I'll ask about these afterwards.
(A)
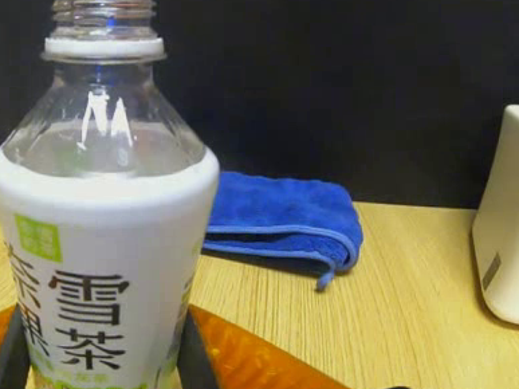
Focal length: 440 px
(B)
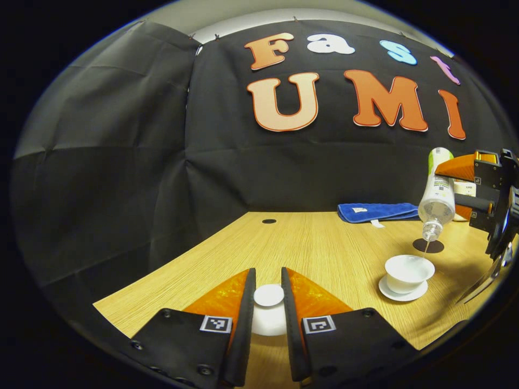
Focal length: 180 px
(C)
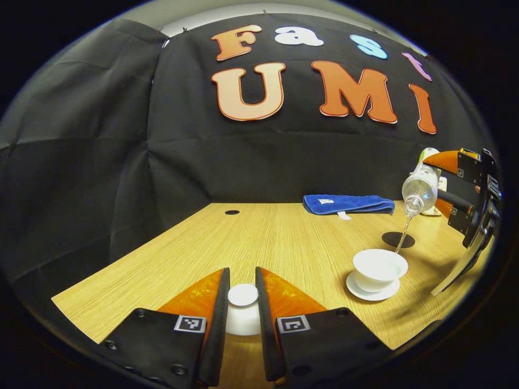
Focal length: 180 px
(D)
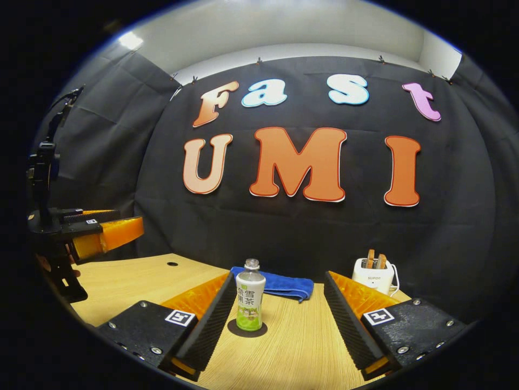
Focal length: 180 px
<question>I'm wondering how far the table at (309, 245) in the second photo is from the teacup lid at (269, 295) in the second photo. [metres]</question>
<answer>0.351</answer>
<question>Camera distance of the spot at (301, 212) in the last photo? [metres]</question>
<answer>0.554</answer>
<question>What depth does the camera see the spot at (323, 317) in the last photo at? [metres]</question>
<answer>0.307</answer>
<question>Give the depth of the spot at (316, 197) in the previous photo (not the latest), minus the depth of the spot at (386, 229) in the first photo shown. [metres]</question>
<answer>0.290</answer>
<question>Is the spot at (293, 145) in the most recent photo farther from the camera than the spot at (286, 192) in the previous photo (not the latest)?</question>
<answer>No.</answer>
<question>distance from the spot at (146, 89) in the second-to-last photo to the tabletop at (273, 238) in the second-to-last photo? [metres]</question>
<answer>0.846</answer>
